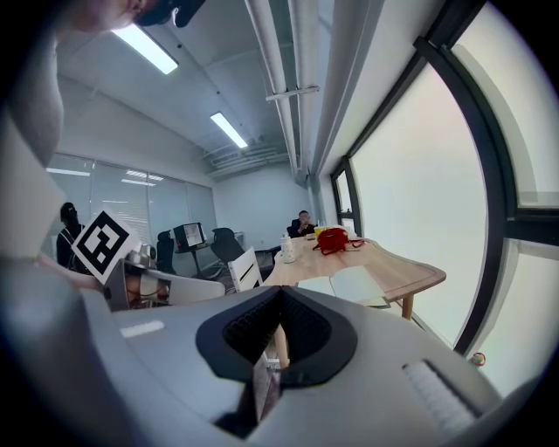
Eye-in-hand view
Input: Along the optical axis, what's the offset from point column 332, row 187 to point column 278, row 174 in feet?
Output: About 3.9 feet further away.
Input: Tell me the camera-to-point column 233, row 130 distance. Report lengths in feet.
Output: Estimated at 6.9 feet.
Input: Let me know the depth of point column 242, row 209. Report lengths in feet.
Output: I'd estimate 13.1 feet.
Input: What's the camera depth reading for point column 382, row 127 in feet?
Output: It's 2.8 feet away.
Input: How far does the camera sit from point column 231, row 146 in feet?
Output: It's about 10.4 feet away.
